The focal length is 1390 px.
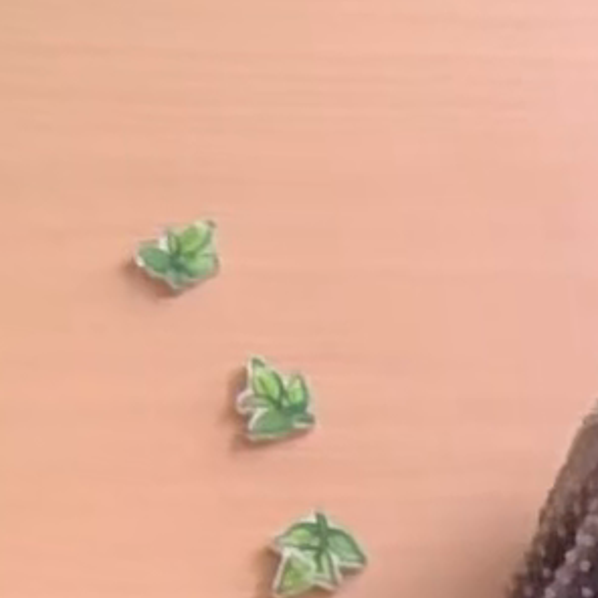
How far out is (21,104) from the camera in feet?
0.977

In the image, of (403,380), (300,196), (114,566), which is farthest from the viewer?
(300,196)

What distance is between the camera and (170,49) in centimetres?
31.0

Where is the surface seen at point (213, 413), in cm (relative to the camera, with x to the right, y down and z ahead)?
(-1.6, 2.1, 25.1)

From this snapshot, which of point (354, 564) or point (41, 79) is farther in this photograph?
point (41, 79)

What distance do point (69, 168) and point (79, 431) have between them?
0.066m

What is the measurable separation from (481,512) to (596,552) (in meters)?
0.063

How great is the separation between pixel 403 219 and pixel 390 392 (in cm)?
4.2

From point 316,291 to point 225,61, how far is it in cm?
6.6

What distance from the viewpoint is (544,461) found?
24.7 centimetres

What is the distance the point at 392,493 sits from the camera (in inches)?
9.55

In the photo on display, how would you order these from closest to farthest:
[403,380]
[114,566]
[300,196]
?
1. [114,566]
2. [403,380]
3. [300,196]

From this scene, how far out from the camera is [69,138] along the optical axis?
29.4cm

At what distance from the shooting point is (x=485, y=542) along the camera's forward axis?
237 mm

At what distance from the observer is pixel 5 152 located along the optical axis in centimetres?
29.0

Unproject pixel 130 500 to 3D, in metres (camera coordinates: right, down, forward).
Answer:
(-0.029, 0.035, 0.239)

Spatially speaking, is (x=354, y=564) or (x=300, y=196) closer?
(x=354, y=564)

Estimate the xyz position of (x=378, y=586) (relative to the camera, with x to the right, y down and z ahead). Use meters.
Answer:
(0.013, 0.048, 0.231)

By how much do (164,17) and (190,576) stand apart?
5.47 inches

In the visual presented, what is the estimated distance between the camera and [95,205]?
0.282 meters

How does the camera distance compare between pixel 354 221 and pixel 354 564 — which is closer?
pixel 354 564

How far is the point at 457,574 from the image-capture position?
0.763 ft

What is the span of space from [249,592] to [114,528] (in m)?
0.026
